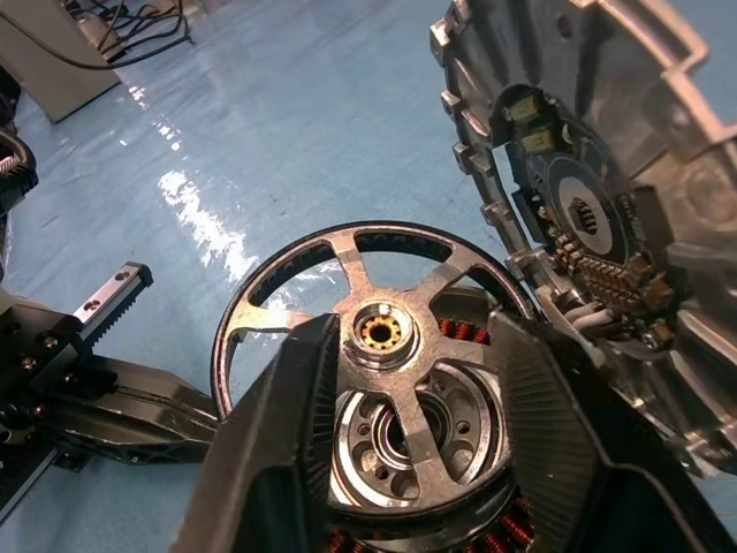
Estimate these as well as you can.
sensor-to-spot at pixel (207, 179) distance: 339 millimeters
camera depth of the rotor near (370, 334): 105 millimeters
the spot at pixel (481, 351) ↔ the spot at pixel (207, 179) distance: 286 millimeters
